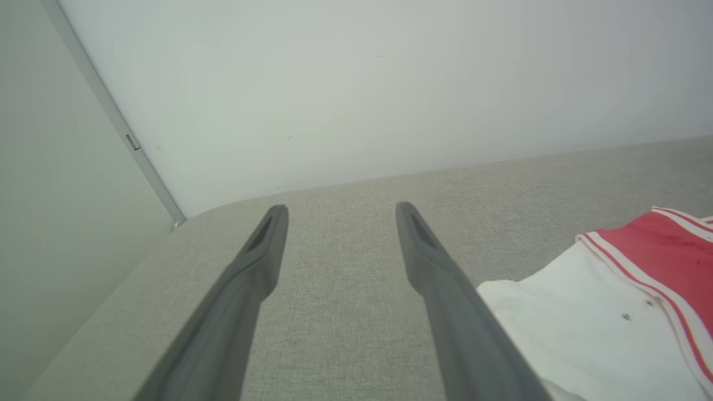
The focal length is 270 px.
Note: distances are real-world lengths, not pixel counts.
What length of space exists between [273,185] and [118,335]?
0.412m

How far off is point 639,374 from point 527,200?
181 millimetres

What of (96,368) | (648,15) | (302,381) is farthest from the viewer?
(648,15)

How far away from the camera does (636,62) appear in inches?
17.98

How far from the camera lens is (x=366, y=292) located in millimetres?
230

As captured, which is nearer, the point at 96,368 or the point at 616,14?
the point at 96,368

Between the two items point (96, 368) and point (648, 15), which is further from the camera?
point (648, 15)

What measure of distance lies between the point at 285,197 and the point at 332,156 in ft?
0.609

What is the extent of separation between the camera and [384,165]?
588 mm

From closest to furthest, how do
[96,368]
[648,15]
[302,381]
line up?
[302,381] < [96,368] < [648,15]

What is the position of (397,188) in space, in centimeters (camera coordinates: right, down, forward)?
(5.9, -0.5, 38.0)

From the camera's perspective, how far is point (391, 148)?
56.8 centimetres

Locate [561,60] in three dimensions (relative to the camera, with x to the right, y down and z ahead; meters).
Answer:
(0.366, -0.232, 0.466)

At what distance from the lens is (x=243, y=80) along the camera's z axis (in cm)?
51.6

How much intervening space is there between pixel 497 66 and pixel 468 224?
354mm

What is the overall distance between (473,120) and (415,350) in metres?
0.465

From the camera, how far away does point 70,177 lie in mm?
448

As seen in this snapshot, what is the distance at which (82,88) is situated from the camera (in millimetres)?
482

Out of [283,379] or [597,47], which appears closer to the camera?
[283,379]

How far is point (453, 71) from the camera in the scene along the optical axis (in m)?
0.488

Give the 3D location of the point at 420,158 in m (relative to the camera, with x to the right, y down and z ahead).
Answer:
(0.139, -0.071, 0.575)

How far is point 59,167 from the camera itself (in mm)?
433

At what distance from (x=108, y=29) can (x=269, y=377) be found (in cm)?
64.9
